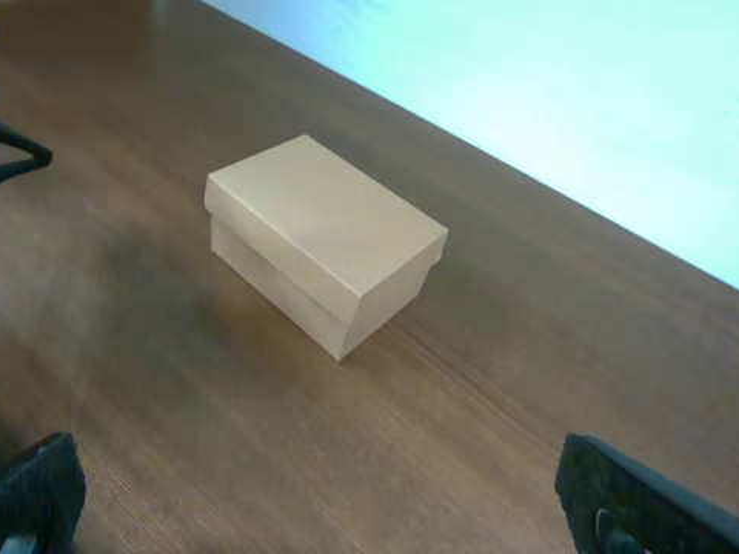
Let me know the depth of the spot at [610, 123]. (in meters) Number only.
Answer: 0.695
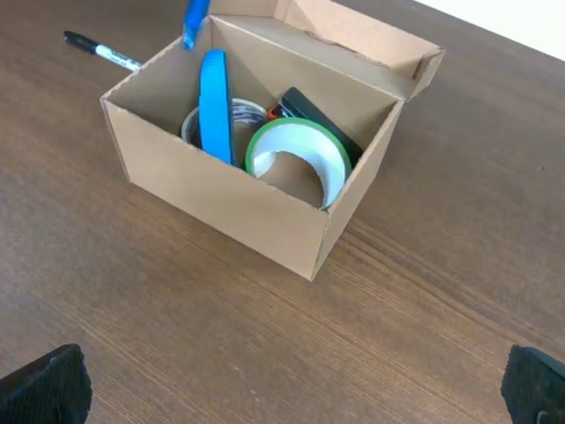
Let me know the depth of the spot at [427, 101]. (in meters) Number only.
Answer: 0.496
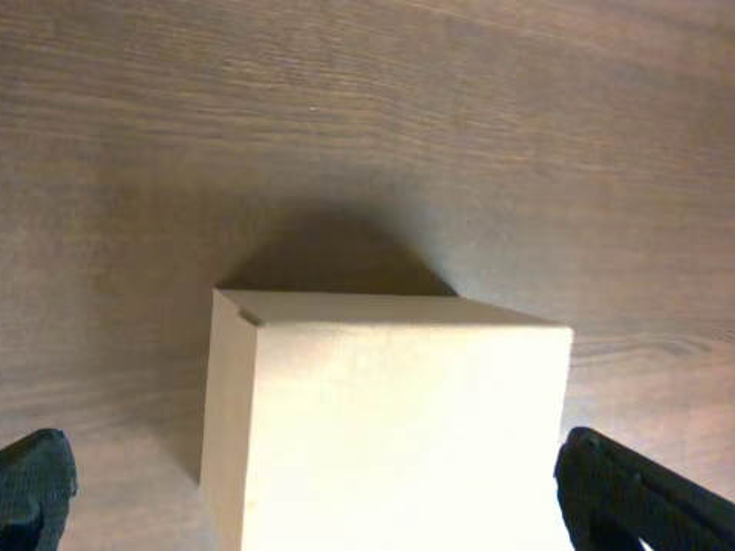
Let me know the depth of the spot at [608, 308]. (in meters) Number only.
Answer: 0.480
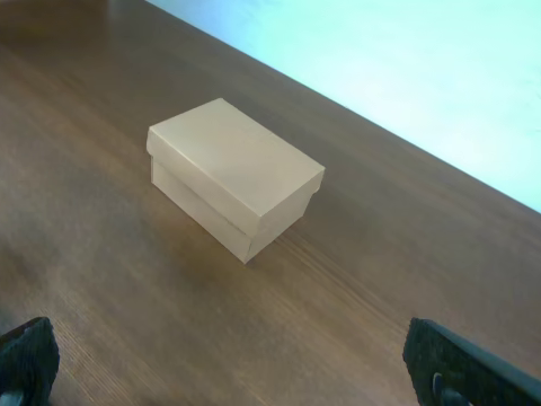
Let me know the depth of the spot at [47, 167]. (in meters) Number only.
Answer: 0.513
